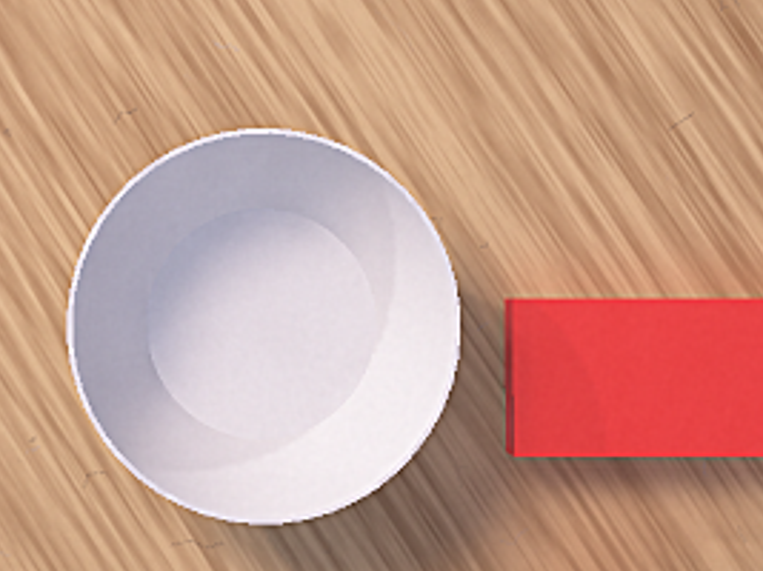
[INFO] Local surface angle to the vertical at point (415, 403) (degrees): 24°
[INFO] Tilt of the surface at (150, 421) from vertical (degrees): 31°
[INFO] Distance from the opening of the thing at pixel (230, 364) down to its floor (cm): 3 centimetres
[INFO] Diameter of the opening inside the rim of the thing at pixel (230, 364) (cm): 8 centimetres
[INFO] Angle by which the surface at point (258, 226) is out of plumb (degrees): 90°
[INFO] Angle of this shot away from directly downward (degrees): 5°
